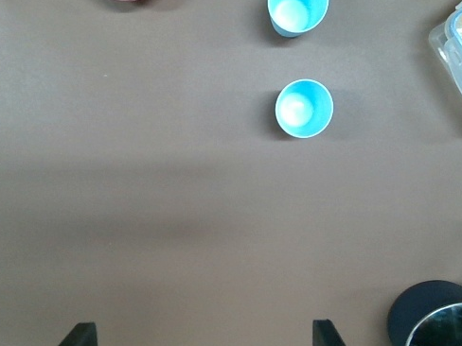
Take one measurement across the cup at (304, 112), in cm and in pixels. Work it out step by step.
True size ≈ 8.4 cm
Opposite edges: (304, 79), (304, 137)
Size in the image = 137 - 79 = 58 px
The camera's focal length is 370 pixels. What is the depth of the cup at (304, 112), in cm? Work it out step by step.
Depth = focal length × true size / size in the image = 370 × 8.4 / 58 = 53.6 cm
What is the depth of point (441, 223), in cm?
59.6
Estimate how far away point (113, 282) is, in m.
0.644
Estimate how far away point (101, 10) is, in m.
0.553
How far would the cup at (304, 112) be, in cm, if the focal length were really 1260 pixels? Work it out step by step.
Depth = focal length × true size / size in the image = 1260 × 8.4 / 58 = 182.5 cm
